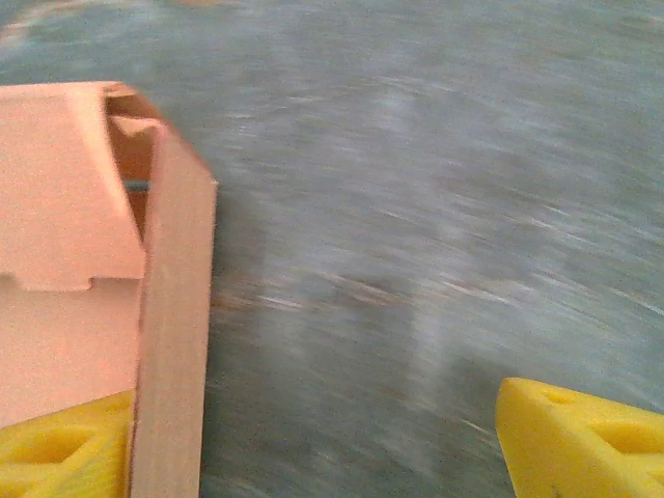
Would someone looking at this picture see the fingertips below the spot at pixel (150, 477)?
No.

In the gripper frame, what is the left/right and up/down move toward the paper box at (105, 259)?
5 cm to the left, 3 cm up.

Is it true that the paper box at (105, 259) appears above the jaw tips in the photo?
Yes.

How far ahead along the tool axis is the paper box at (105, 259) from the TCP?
1 cm.

